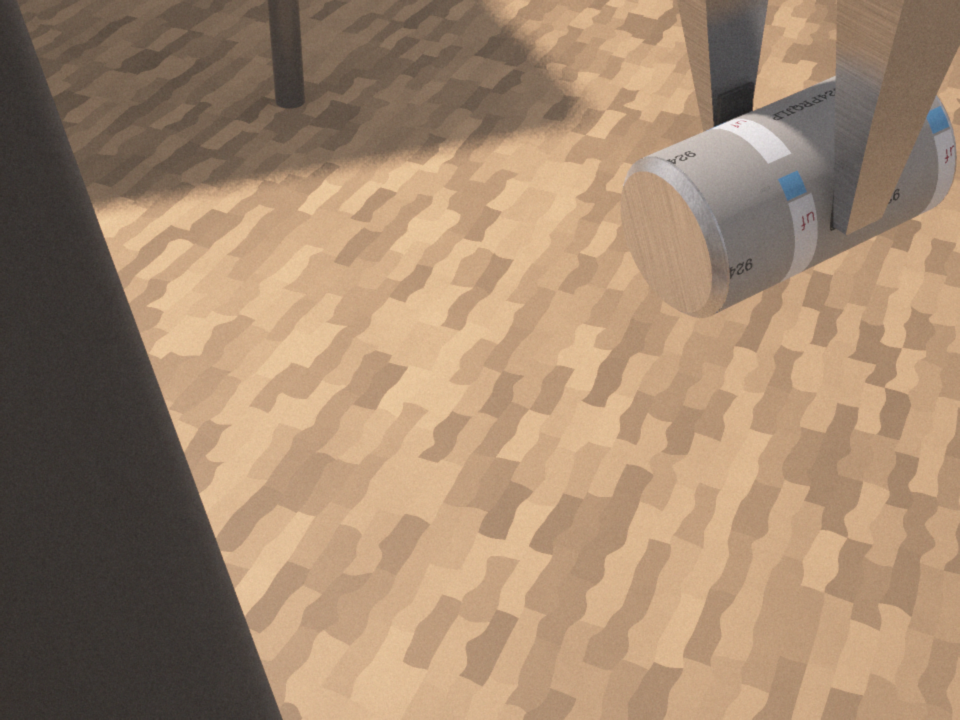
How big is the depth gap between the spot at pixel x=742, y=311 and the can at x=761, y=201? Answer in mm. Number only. 517
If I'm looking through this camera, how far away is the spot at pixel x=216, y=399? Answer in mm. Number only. 906
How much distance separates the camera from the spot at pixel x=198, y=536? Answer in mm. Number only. 230
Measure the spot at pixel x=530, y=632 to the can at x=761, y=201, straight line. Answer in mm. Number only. 352
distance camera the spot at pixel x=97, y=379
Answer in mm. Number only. 187
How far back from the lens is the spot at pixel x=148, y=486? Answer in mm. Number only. 207
